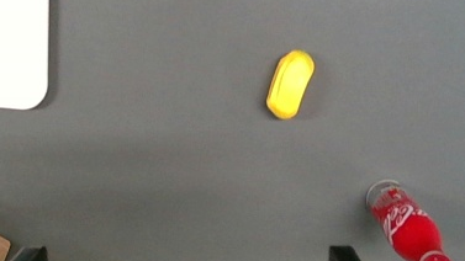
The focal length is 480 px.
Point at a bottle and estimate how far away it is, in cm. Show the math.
Pixel: (411, 236)
Endpoints: (395, 252), (431, 216)
Size in the image = √((431 - 395)² + (252 - 216)²) = 51 px
Physical size ≈ 5.4 cm
Distance from the camera = focal length · physical size / size in the image = 480 · 5.4 / 51 = 50.8 cm
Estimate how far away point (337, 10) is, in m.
0.57
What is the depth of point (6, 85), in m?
0.61
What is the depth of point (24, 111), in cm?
61.9
